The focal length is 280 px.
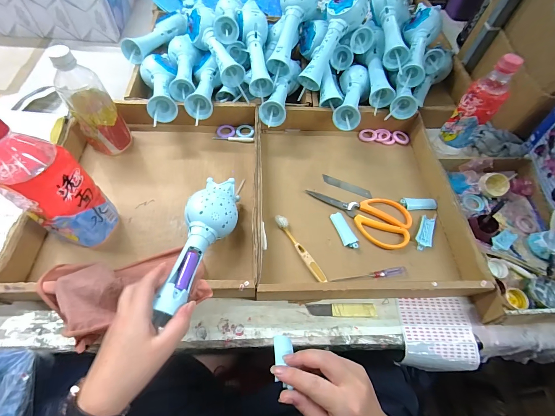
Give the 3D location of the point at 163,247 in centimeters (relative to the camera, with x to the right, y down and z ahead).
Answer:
(-18.6, 6.4, 45.6)

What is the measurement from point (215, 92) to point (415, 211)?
0.478 m

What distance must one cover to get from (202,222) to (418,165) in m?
0.455

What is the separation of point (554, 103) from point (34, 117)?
0.939m

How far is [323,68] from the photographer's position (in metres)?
0.571

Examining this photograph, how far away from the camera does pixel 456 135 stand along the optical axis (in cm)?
52.4

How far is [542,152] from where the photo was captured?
0.511 meters

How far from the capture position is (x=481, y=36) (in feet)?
2.022

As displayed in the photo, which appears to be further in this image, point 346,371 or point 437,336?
point 437,336

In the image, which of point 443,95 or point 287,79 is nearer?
point 287,79

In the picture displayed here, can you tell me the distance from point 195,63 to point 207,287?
506 millimetres

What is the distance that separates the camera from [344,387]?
27.5cm

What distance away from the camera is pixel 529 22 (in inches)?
20.92

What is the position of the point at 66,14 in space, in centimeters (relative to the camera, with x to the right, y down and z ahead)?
(-50.6, -46.5, 67.3)

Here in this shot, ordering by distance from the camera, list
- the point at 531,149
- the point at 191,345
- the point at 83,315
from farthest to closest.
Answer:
the point at 531,149 → the point at 191,345 → the point at 83,315

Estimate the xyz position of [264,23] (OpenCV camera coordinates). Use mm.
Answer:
(-27, -388, 588)

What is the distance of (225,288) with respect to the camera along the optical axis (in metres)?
0.377

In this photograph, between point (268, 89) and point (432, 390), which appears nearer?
point (268, 89)

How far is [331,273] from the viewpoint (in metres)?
0.450

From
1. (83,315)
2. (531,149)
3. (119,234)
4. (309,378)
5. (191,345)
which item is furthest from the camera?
(531,149)

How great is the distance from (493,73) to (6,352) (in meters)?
0.807

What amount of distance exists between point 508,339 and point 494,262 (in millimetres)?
118

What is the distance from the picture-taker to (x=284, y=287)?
0.381 metres
